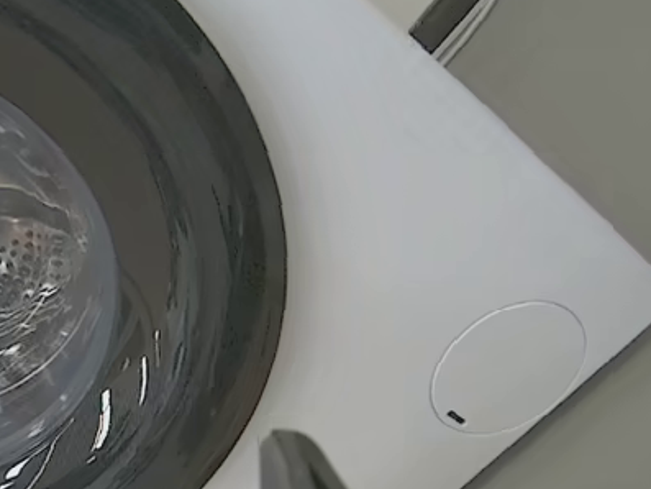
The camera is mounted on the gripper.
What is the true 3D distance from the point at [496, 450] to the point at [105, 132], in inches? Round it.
about 15 inches
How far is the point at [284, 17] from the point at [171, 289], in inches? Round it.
about 7 inches
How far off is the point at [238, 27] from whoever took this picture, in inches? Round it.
about 19 inches
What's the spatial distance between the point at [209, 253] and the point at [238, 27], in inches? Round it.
about 5 inches
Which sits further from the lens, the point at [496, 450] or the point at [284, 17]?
the point at [496, 450]
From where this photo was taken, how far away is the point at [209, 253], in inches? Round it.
about 20 inches
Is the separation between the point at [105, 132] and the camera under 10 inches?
nope
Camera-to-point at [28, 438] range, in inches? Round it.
about 21 inches
